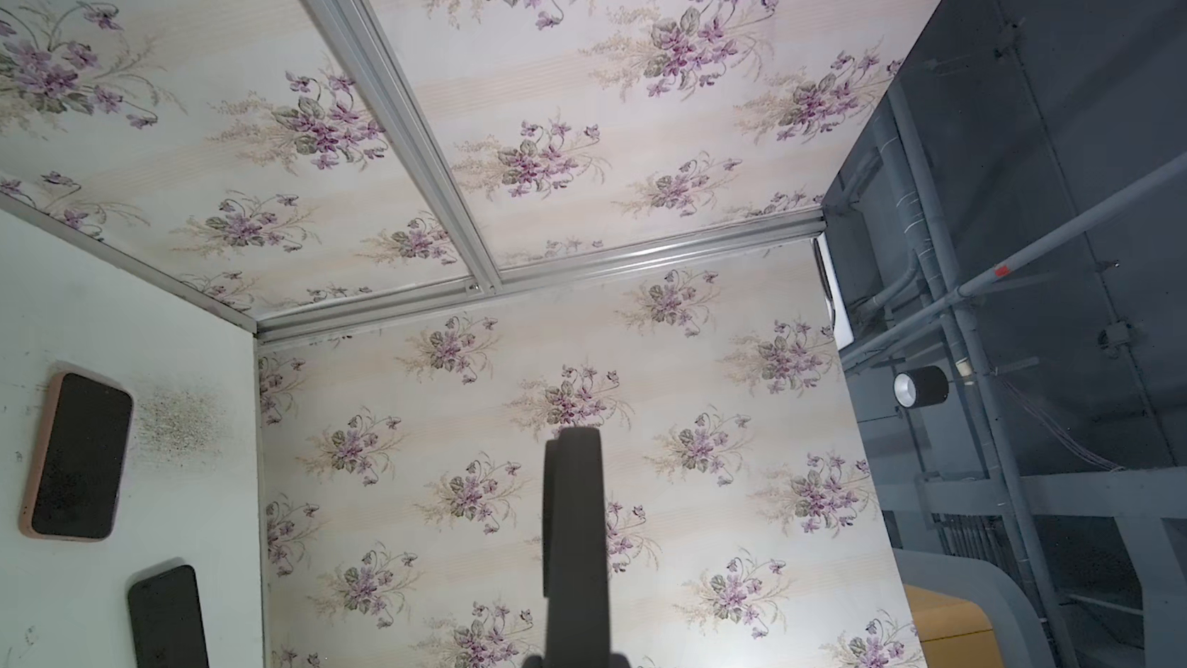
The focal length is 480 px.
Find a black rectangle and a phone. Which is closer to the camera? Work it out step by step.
Black rectangle: at (162, 598), depth ~ 52.3 cm
Phone: at (86, 415), depth ~ 47.5 cm
Comparison: 47.5 < 52.3
Closer: phone
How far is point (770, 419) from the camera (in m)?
0.786
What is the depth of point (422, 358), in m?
0.826
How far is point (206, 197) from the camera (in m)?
0.548
